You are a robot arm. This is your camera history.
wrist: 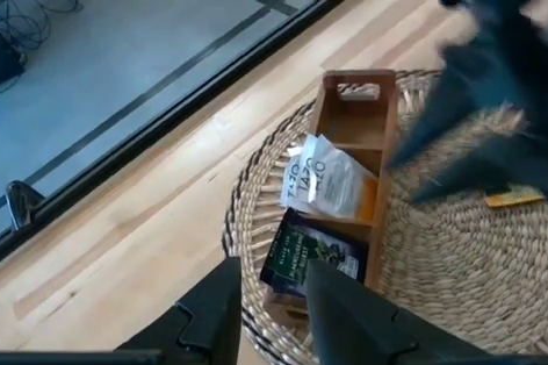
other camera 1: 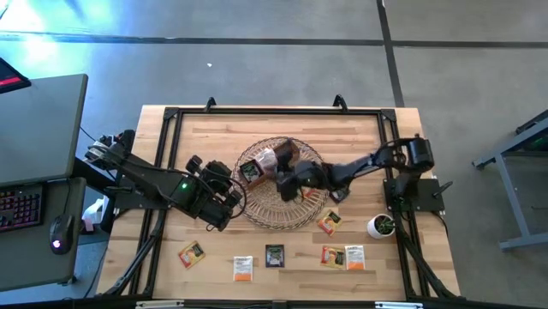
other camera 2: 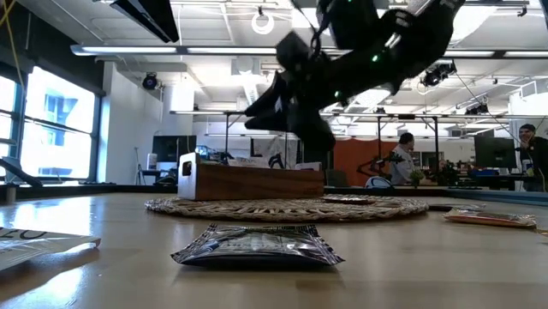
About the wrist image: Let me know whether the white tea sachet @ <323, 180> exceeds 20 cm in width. No
